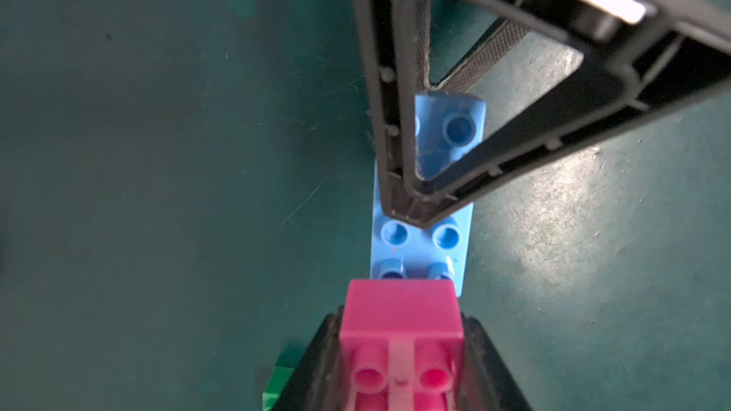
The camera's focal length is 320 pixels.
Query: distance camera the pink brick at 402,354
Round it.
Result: Looks like 8 centimeters.
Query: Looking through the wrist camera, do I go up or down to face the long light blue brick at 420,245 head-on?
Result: Looks like up.
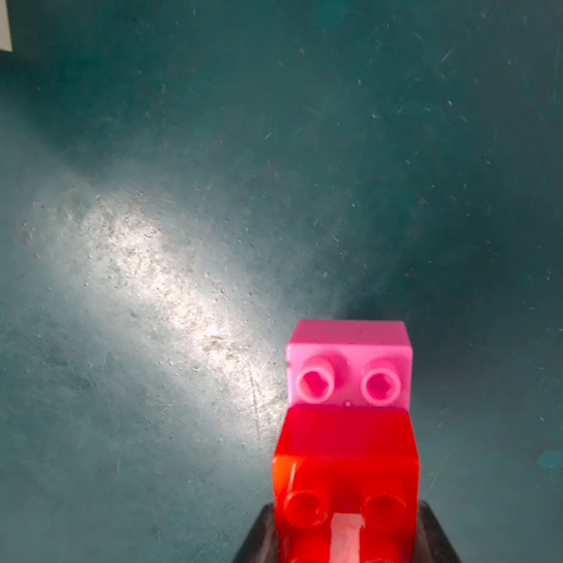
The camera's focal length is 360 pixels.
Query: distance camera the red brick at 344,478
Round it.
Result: Looks like 8 centimeters.
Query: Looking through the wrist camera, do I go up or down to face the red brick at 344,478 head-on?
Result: Looks like up.
